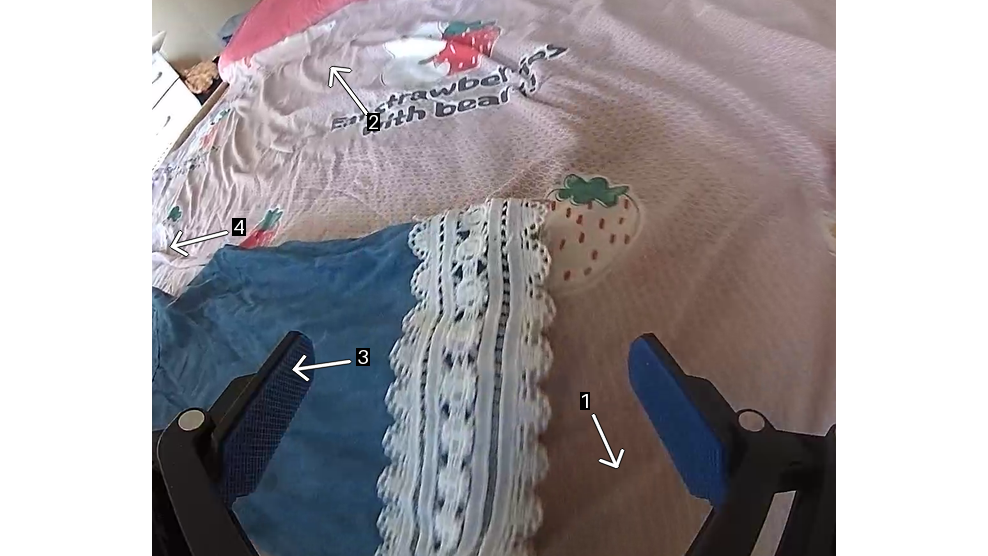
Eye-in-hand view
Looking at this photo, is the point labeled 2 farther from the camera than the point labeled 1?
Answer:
Yep
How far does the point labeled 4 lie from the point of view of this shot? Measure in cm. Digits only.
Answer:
42.4
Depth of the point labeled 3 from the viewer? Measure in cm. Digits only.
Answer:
9.5
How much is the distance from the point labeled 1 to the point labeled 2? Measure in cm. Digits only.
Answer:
56.4
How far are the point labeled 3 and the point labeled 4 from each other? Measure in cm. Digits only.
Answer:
52.8
